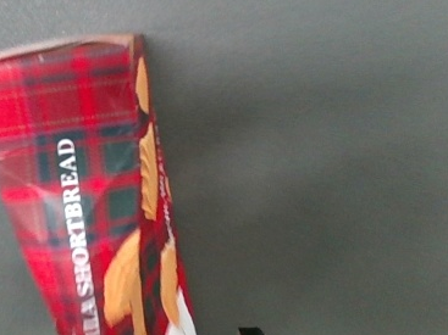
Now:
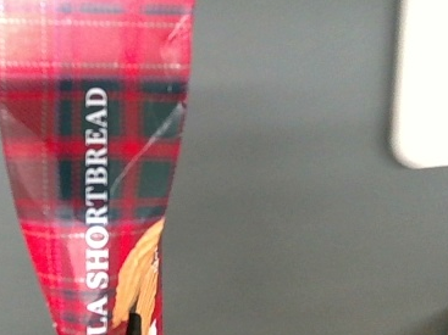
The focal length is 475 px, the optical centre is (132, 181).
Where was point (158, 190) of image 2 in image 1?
moved
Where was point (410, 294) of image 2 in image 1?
out of view
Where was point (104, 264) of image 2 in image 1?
moved
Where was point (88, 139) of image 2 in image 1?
moved
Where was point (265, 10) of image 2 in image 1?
out of view
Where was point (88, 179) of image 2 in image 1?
moved
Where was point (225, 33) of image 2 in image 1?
out of view
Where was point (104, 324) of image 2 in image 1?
moved
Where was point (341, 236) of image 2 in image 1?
out of view
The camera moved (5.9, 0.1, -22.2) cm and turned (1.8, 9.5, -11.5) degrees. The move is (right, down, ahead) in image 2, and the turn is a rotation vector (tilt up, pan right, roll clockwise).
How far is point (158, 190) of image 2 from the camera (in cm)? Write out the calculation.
In image 1: it moved, so can't triangulate
Depth ≈ 10.0 cm
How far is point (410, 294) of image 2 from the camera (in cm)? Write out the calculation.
In image 1: out of view, so can't triangulate
Depth ≈ 52.6 cm
